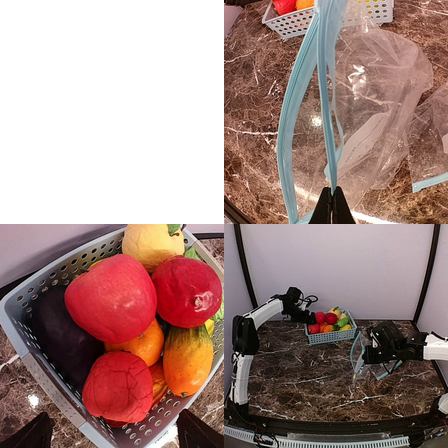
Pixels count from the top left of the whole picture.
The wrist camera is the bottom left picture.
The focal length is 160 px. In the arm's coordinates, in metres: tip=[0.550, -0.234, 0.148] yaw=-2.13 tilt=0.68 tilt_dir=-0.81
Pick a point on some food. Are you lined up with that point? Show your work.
Food: at (120, 385)
Going straight down, the gripper lands at: (109, 414)
Gap right in the image ≈ 0.008 m
Gap up in the image ≈ 0.023 m
Image right, in the arm's axes = (cos(yaw), sin(yaw)) = (cos(-2.13), sin(-2.13)) = (-0.531, -0.848)
Image up, in the arm's axes = (-sin(yaw), cos(yaw)) = (0.848, -0.531)
Move = gap right × image right + gap up × image up = 0.008 × (-0.531, -0.848) + 0.023 × (0.848, -0.531) = (0.015, -0.019) m
Target = tip + move = (0.550, -0.234) + (0.015, -0.019) = (0.565, -0.253) m
Distance to move = √(0.015² + (-0.019)²) = 0.024 m
Lined up (within 0.02 m)? 0.024 ≥ 0.02, so no
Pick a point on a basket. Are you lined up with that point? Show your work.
Basket: at (50, 385)
Going straight down, the gripper lands at: (109, 414)
Gap right in the image ≈ -0.047 m
Gap up in the image ≈ 0.021 m
Image right, in the arm's axes = (cos(yaw), sin(yaw)) = (cos(-2.13), sin(-2.13)) = (-0.531, -0.848)
Image up, in the arm's axes = (-sin(yaw), cos(yaw)) = (0.848, -0.531)
Move = gap right × image right + gap up × image up = -0.047 × (-0.531, -0.848) + 0.021 × (0.848, -0.531) = (0.043, 0.029) m
Target = tip + move = (0.550, -0.234) + (0.043, 0.029) = (0.593, -0.205) m
Distance to move = √(0.043² + 0.029²) = 0.052 m
Lined up (within 0.02 m)? 0.052 ≥ 0.02, so no
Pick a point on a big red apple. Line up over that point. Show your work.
Big red apple: at (111, 299)
Going straight down, the gripper lands at: (109, 414)
Gap right in the image ≈ -0.002 m
Gap up in the image ≈ 0.079 m
Image right, in the arm's axes = (cos(yaw), sin(yaw)) = (cos(-2.13), sin(-2.13)) = (-0.531, -0.848)
Image up, in the arm's axes = (-sin(yaw), cos(yaw)) = (0.848, -0.531)
Move = gap right × image right + gap up × image up = -0.002 × (-0.531, -0.848) + 0.079 × (0.848, -0.531) = (0.068, -0.040) m
Target = tip + move = (0.550, -0.234) + (0.068, -0.040) = (0.618, -0.274) m
Distance to move = √(0.068² + (-0.040)²) = 0.079 m
Already lined up (within 0.02 m)? 0.079 ≥ 0.02, so no
